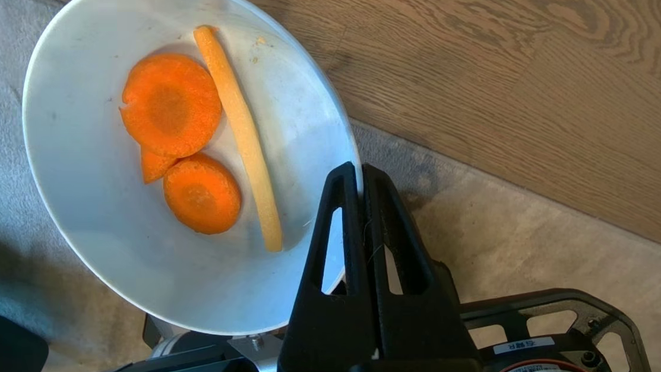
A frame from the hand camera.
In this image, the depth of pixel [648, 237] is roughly 0.849 m.
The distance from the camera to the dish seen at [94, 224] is 0.149 m.
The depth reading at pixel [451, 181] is 0.780 m.
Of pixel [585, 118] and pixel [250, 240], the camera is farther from pixel [585, 118].
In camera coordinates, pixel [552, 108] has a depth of 0.689 m.
